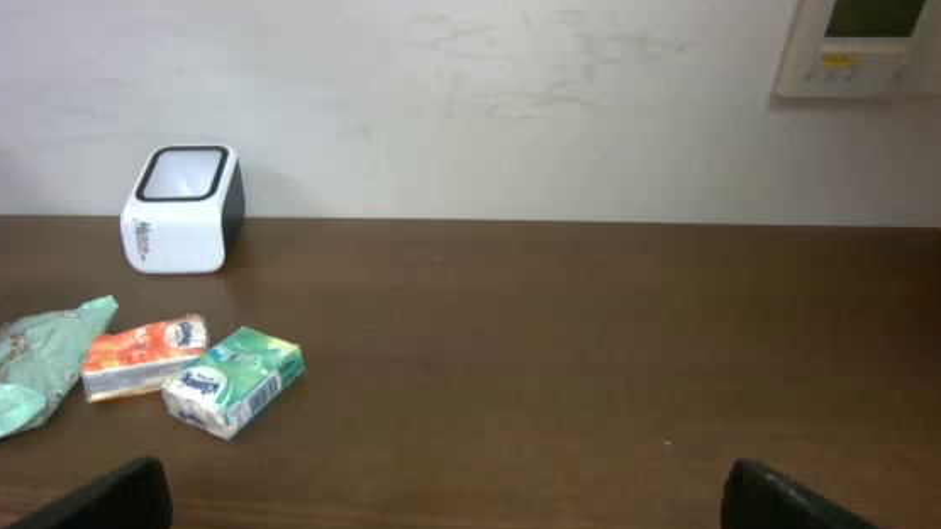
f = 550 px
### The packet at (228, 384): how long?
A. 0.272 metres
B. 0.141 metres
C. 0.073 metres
C

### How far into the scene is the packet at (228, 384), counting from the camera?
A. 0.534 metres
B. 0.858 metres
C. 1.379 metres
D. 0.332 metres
D

